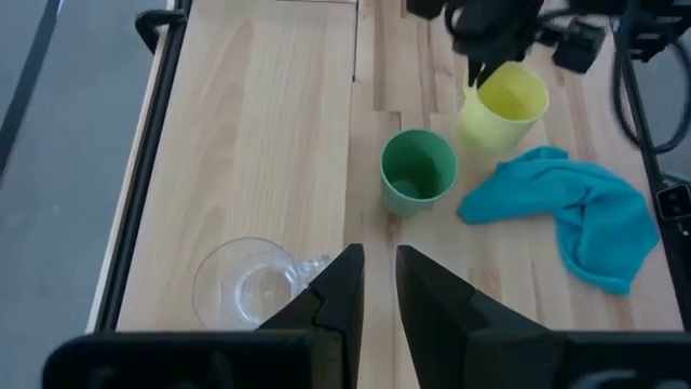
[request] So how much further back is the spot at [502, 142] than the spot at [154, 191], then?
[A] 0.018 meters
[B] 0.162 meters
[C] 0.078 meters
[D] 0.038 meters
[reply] C
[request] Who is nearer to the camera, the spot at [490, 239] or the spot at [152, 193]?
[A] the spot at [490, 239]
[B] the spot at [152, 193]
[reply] B
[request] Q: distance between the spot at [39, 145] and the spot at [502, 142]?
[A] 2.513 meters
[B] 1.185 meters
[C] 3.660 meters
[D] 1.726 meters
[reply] D
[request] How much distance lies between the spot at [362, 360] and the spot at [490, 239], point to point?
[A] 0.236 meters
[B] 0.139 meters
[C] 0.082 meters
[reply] A
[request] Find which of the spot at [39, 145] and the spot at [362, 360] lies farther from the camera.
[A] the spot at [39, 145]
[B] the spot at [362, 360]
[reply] A
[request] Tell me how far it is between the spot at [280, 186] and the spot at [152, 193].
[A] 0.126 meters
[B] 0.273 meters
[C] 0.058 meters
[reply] A
